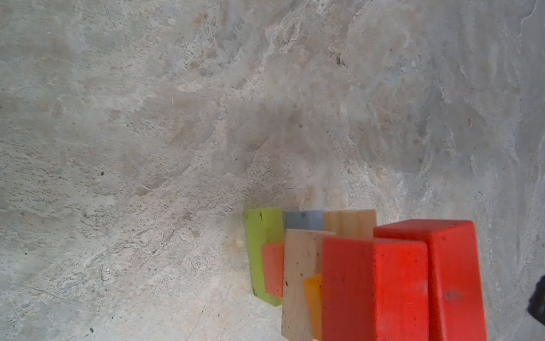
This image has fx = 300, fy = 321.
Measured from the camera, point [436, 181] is 33.4 centimetres away.
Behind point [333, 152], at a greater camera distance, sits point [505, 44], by 14.8 centimetres.
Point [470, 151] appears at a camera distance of 36.6 centimetres.
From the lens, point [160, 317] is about 18.1 centimetres away.
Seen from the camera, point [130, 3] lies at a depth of 19.6 centimetres.
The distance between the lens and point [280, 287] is 17.9 centimetres.
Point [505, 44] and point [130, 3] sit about 42.5 centimetres from each other.
